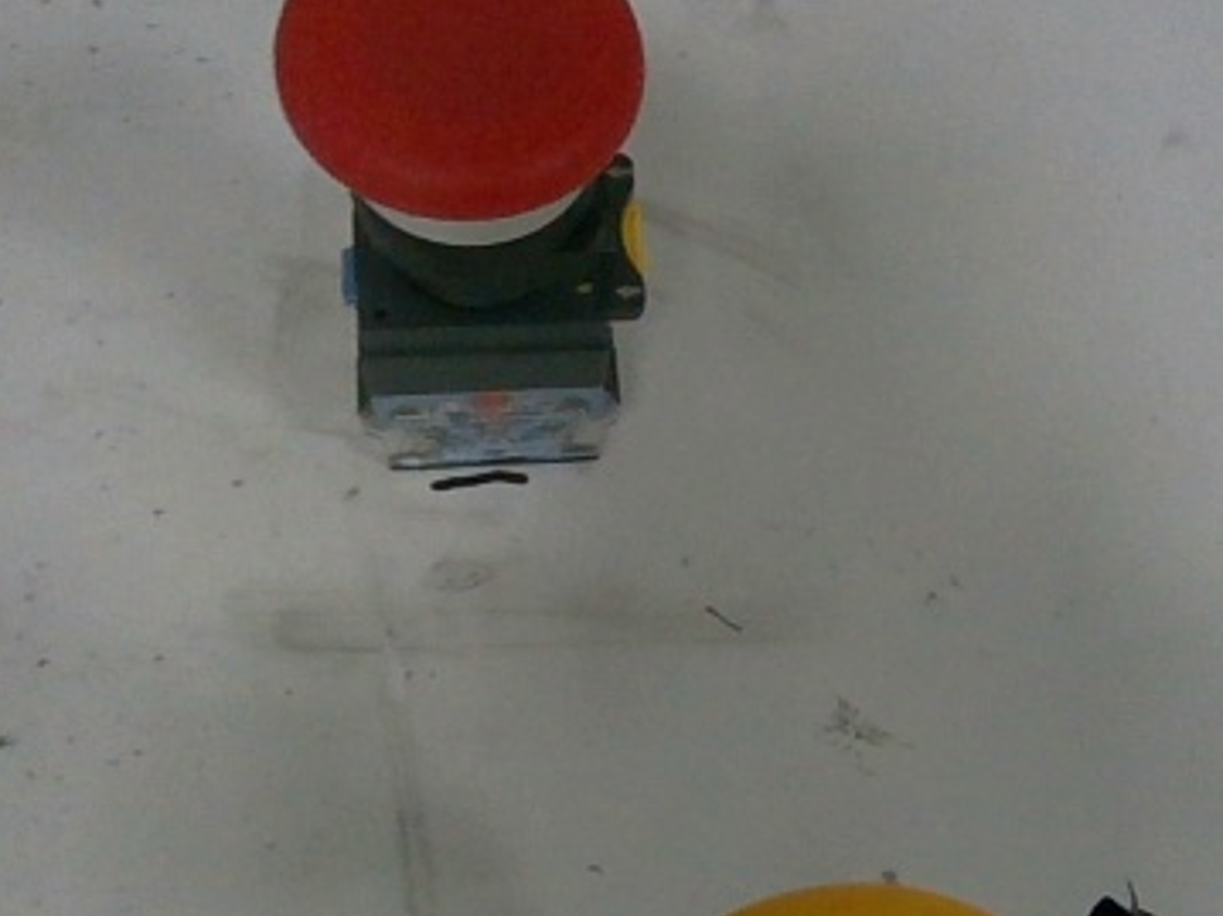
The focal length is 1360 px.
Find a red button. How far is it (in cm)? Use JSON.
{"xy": [454, 42], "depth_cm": 14.4}
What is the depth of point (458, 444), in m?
0.199
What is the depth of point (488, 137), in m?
0.142
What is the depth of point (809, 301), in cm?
22.0
